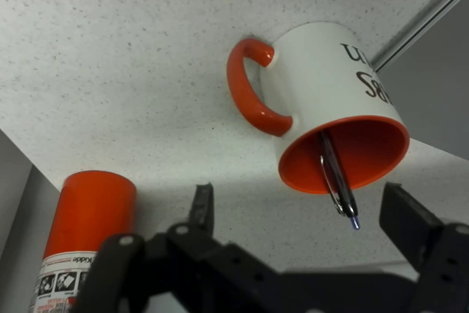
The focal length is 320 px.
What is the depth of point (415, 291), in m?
0.078
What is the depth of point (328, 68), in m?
0.199
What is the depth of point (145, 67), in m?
0.252
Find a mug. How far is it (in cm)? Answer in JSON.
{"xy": [324, 74], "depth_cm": 19.6}
